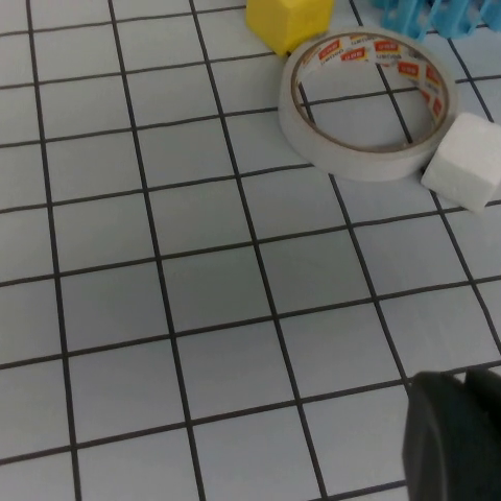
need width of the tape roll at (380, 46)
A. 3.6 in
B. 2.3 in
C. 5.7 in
A.
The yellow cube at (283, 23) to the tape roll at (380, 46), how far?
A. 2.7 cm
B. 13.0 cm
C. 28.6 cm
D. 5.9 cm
D.
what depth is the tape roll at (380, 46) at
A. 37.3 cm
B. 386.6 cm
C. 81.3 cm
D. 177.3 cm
A.
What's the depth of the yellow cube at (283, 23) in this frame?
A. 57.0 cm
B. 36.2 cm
B.
